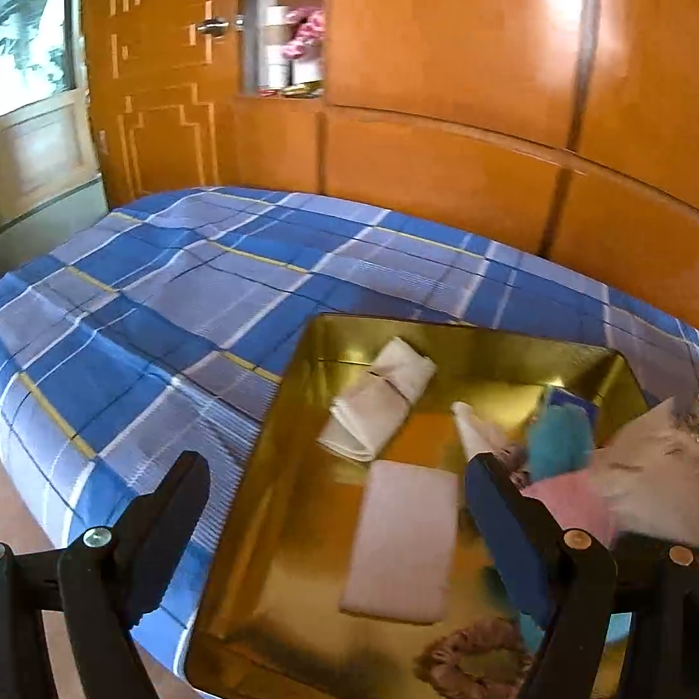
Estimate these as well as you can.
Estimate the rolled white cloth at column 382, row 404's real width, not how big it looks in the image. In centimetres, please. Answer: approx. 4.8 centimeters
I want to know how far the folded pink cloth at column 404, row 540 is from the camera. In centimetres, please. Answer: approx. 20.1 centimeters
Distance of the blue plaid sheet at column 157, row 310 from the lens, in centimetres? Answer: approx. 39.5 centimeters
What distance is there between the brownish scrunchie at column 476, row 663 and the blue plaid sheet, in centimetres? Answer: approx. 41.6 centimeters
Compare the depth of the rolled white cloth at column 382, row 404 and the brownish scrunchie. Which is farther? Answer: the rolled white cloth
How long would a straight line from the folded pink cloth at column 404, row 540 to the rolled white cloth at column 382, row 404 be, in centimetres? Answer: approx. 9.7 centimeters
